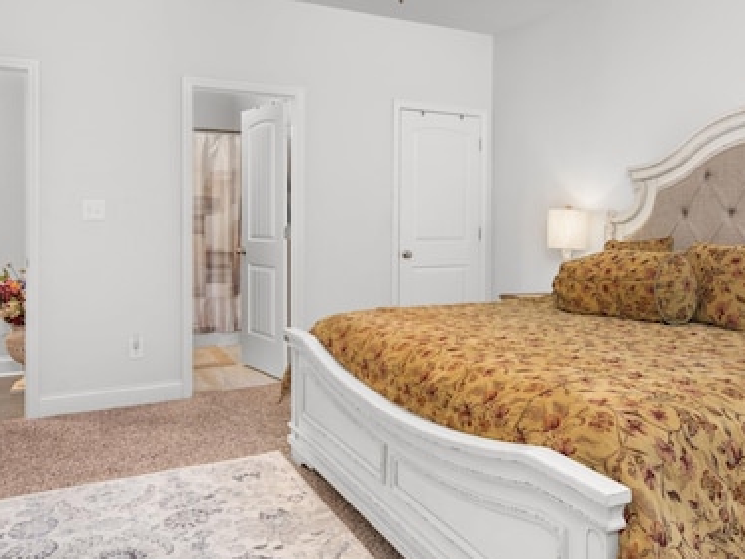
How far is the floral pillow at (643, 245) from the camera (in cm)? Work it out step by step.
Opposite edges: (605, 243), (673, 243)
Actual span ≈ 35.7 cm
Apparent span = 673 - 605 = 68 px
Focal length ≈ 690 px
Depth = focal length · actual span / apparent span = 690 · 35.7 / 68 = 362.3 cm
